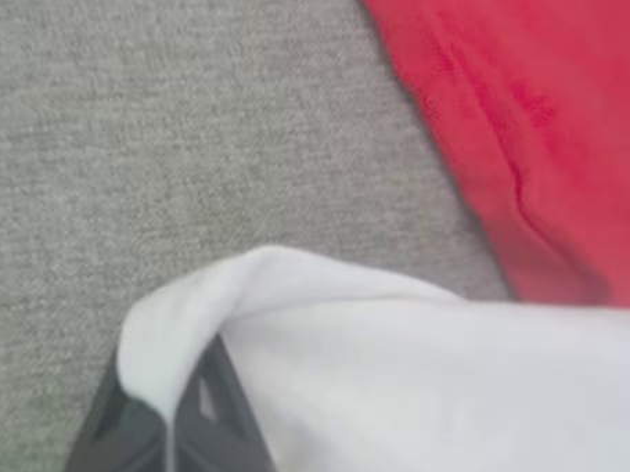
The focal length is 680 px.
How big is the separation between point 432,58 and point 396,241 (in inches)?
1.60

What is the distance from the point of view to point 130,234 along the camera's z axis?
109mm

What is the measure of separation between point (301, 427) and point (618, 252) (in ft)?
0.232

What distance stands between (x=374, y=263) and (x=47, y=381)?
57 mm

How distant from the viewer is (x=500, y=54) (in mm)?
148

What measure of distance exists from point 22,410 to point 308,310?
0.045 metres

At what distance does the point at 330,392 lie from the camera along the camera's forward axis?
4.07 inches

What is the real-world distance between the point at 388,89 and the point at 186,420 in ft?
0.268

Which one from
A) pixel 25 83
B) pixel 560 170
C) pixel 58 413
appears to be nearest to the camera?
pixel 58 413

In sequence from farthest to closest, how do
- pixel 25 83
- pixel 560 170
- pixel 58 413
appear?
pixel 560 170
pixel 25 83
pixel 58 413

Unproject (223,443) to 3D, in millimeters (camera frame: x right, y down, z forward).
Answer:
(-10, 23, 75)

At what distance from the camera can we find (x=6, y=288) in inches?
3.92

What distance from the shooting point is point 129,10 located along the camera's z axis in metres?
0.130

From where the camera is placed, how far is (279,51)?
0.134m

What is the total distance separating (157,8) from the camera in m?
0.131

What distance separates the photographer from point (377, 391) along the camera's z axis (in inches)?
4.13

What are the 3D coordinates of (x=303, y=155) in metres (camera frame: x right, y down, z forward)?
(-0.002, -0.015, 0.125)

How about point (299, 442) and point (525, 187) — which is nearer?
point (299, 442)

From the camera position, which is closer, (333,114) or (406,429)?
(406,429)

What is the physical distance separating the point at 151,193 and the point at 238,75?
30 mm

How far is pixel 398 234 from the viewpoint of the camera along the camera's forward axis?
0.123 metres

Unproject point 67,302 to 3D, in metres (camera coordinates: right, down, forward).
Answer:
(-0.038, 0.010, 0.101)
